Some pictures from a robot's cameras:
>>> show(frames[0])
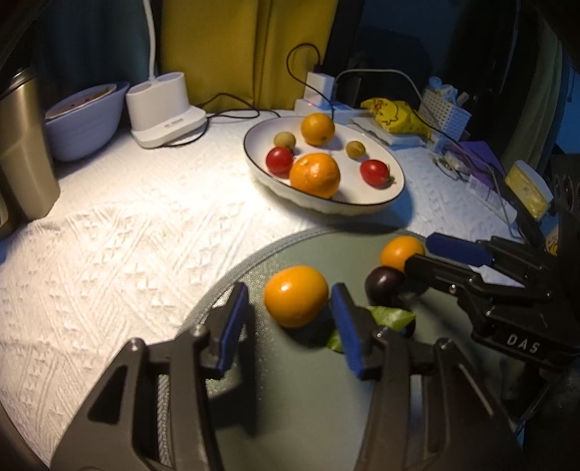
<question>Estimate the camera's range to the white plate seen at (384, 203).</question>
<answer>roughly 6.9 in</answer>
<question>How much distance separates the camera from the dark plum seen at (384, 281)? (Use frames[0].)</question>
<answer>roughly 5.1 in</answer>
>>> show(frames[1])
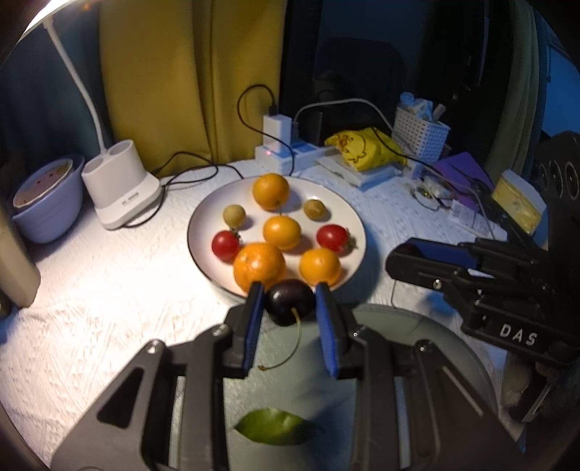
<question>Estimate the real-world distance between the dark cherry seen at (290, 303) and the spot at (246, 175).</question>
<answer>roughly 10.5 in</answer>
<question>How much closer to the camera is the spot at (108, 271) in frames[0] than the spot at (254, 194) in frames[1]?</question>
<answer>4.9 in</answer>
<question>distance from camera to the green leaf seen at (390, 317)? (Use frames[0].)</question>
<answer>roughly 4.3 in</answer>
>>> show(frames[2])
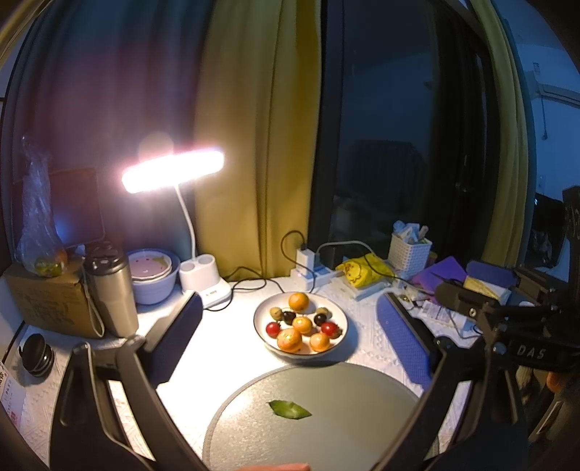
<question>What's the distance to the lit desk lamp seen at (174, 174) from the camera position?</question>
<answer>roughly 11.4 in</answer>
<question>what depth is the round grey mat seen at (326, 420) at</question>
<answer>roughly 8.6 in</answer>
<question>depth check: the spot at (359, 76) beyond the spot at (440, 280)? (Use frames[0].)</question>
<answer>yes</answer>
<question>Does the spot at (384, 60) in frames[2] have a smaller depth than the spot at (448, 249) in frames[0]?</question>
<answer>no</answer>
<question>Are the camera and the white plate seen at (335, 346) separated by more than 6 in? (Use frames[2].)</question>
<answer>yes</answer>
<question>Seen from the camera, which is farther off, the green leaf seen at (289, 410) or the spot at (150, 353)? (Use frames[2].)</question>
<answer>the green leaf seen at (289, 410)</answer>
